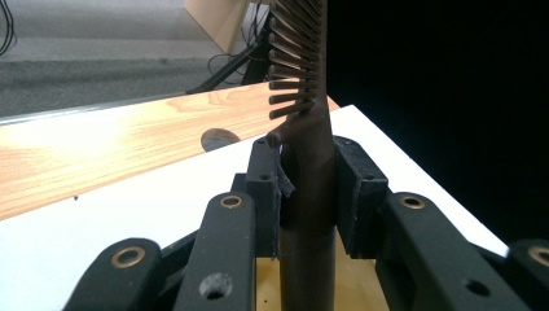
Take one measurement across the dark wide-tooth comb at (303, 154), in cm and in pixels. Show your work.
Physical size ≈ 1.7 cm
Opposite edges: (281, 156), (332, 153)
Size in pixels = √((332 − 281)² + (156 − 153)²) = 51 px
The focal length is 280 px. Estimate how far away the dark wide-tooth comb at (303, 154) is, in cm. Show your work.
Depth = focal length × physical size / size in pixels = 280 × 1.7 / 51 = 9.3 cm
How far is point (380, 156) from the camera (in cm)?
39.6
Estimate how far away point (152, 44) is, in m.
1.536
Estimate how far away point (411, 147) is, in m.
1.055
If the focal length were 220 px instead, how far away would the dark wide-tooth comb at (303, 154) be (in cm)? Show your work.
Depth = focal length × physical size / size in pixels = 220 × 1.7 / 51 = 7.3 cm
